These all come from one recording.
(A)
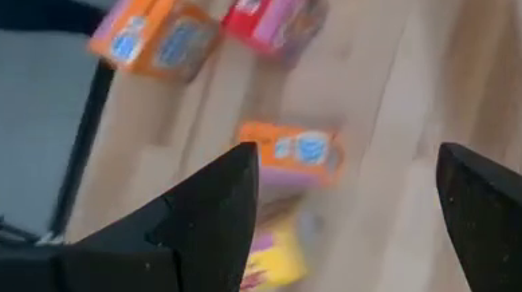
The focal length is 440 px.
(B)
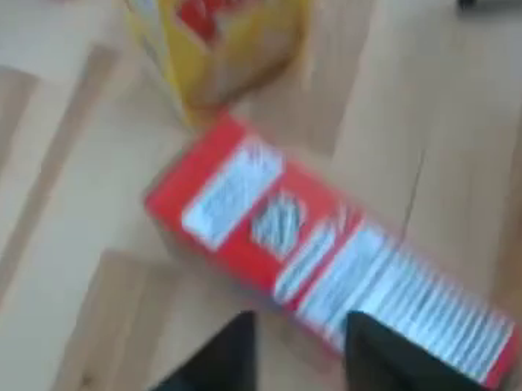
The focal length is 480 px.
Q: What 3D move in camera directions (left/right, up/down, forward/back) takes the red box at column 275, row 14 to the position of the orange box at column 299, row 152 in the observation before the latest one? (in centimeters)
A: right by 1.8 cm, then down by 9.7 cm, then back by 1.7 cm
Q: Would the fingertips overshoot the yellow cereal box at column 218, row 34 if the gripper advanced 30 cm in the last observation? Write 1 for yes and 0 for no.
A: 1
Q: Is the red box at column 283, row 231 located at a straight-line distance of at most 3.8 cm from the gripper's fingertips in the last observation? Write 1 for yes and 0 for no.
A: 0
